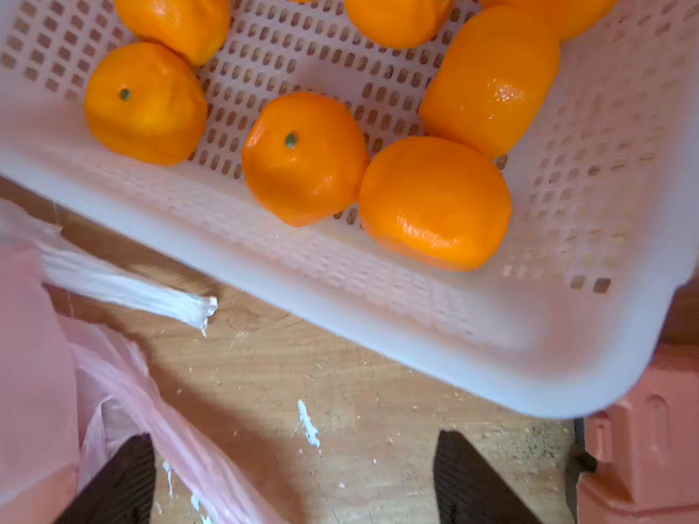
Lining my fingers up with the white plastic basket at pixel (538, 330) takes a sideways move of 4 inches to the right.
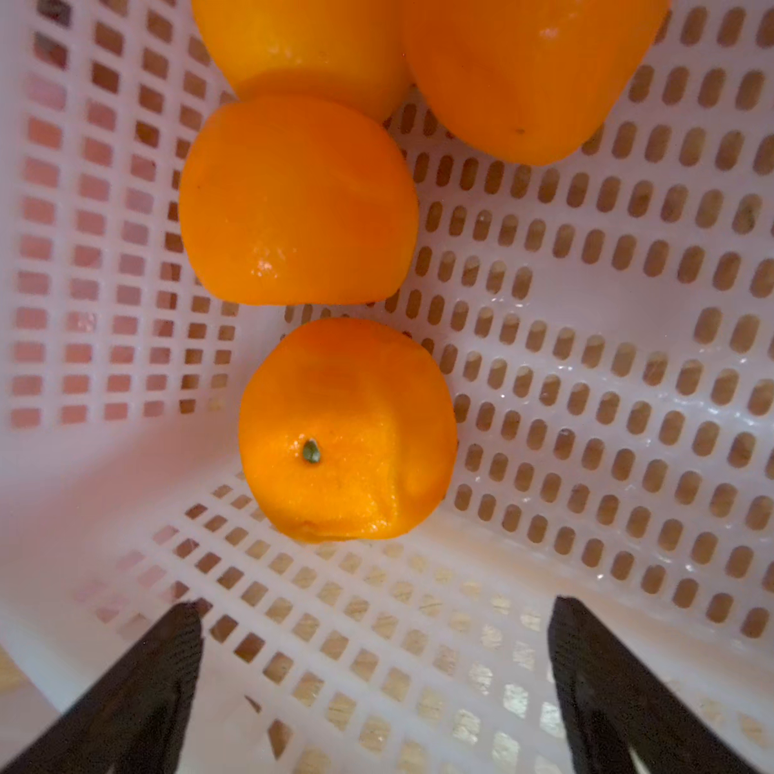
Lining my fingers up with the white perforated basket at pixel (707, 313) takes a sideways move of 4 inches to the right.
